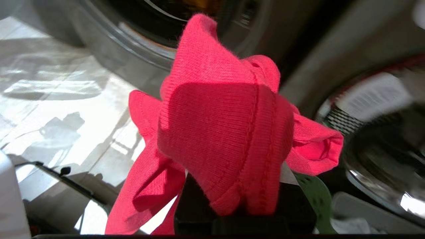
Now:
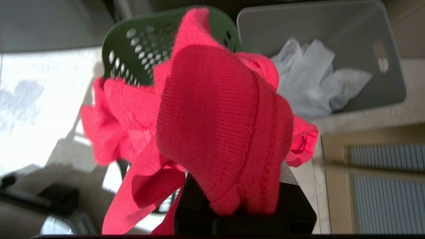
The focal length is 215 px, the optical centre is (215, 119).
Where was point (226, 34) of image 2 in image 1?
hidden
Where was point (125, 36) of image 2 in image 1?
hidden
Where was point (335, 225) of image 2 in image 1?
out of view
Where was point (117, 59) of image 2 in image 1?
hidden
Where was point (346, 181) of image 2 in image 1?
out of view
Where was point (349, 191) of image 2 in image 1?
out of view
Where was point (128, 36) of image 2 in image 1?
hidden
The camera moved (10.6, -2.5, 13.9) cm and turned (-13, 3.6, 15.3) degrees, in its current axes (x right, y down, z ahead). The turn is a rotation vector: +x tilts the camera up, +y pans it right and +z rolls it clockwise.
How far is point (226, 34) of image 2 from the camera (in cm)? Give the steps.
In image 1: hidden, so can't triangulate
Depth by eye ≈ 48.6 cm
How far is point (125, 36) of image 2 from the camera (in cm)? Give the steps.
In image 1: hidden, so can't triangulate
Depth by eye ≈ 44.8 cm
